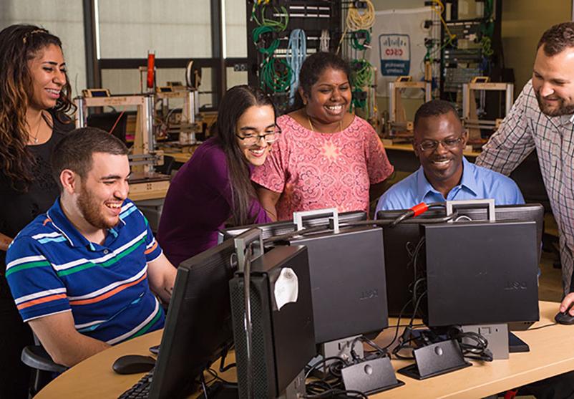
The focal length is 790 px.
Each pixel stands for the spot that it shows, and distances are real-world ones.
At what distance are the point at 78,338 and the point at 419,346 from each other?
2.91ft

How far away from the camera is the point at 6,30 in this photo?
8.80ft

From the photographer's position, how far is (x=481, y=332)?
198 cm

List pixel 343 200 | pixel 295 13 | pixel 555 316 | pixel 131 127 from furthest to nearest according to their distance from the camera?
pixel 131 127, pixel 295 13, pixel 343 200, pixel 555 316

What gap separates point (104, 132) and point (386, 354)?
1.03 meters

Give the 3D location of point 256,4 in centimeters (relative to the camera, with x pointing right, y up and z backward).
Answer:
(-19, 122, -494)

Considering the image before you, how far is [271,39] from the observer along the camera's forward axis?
16.6ft

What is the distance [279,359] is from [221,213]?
1199 millimetres

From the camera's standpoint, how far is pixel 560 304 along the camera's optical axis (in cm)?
234

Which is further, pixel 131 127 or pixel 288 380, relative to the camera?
pixel 131 127

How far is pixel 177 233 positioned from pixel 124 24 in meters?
6.14

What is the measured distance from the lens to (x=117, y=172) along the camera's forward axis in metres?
2.18

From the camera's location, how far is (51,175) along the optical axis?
8.70 feet

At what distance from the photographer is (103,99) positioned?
453 centimetres

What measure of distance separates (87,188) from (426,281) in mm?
947

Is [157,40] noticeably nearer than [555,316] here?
No

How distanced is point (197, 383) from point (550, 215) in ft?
14.7

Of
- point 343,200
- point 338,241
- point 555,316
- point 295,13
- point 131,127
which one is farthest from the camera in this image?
point 131,127

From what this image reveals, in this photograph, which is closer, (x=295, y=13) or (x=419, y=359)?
(x=419, y=359)

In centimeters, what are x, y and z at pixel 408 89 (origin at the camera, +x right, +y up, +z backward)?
(124, 112, -801)

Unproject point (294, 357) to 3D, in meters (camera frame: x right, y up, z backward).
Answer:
(0.01, -0.31, -1.54)

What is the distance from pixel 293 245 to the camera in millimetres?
1645

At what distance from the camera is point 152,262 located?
239cm
